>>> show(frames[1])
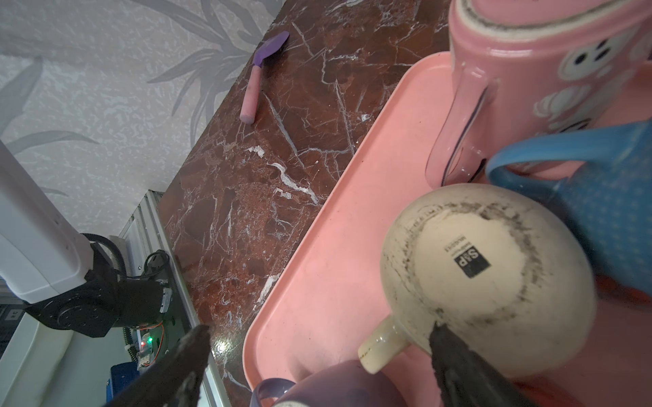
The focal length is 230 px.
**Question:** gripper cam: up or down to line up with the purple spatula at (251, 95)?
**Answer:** up

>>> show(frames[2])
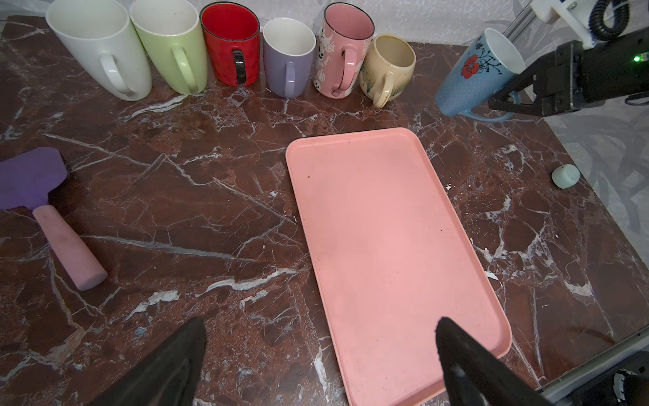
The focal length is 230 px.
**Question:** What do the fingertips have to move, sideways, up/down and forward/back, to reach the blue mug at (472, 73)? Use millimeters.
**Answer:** 222 to the right, 95 up and 309 forward

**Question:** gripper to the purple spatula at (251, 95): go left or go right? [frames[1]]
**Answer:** left

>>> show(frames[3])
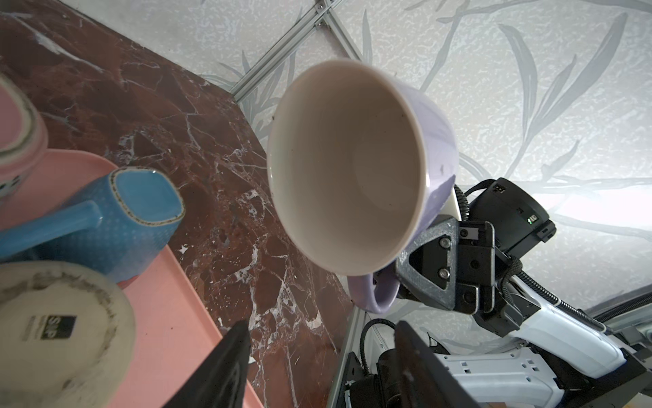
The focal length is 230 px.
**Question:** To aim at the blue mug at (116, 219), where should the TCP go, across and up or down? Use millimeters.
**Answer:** 140 to the left and 9 up

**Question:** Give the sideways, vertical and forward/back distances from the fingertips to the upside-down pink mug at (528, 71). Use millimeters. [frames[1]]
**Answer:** 99 to the right, 92 up and 57 forward

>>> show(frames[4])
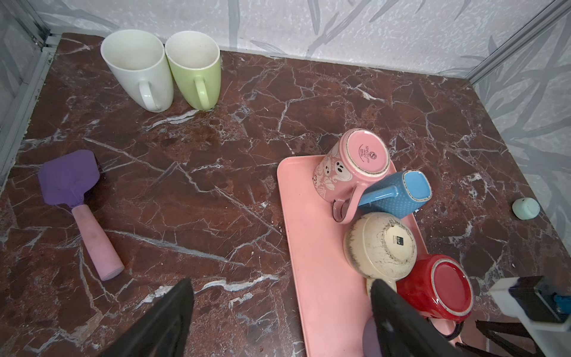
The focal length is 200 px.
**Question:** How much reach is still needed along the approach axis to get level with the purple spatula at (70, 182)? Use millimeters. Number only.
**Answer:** 197

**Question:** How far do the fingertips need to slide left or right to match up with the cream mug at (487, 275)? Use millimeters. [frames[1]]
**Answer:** 77 to the right

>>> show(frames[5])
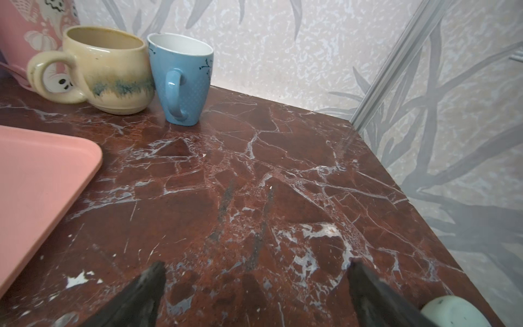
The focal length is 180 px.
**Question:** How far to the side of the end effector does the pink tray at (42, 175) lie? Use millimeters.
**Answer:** 202 to the left

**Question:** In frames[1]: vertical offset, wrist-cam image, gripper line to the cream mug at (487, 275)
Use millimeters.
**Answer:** 16 up

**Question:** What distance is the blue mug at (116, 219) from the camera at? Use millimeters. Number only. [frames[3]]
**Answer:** 156

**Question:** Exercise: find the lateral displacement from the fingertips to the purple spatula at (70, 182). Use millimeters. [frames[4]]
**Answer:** 304 to the left

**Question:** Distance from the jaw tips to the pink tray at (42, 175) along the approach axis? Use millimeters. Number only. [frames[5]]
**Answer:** 94

